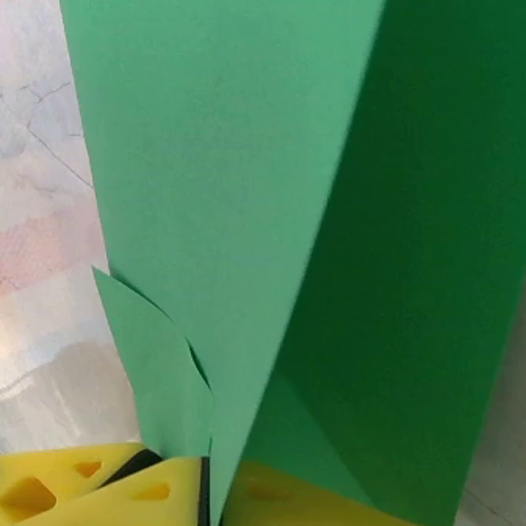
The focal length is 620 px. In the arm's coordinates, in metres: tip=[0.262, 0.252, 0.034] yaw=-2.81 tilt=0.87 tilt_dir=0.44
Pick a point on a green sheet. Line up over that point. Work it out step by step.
Green sheet: pixel (327, 71)
Where the gripper would land: (263, 451)
Offset right in the picture ≈ 0.000 m
Offset up in the picture ≈ 0.059 m
Picture right, in the arm's axes = (cos(yaw), sin(yaw)) = (cos(-2.81), sin(-2.81)) = (-0.946, -0.326)
Picture up, in the arm's axes = (-sin(yaw), cos(yaw)) = (0.326, -0.946)
Move = offset right * picture right + offset up * picture up = 0.000 * (-0.946, -0.326) + 0.059 * (0.326, -0.946) = (0.019, -0.056) m
New position = tip + move = (0.262, 0.252) + (0.019, -0.056) = (0.281, 0.196) m
Distance to move = sqrt(0.019^2 + (-0.056)^2) = 0.059 m
Already lined up (within 0.02 m)? 0.059 >= 0.02, so no
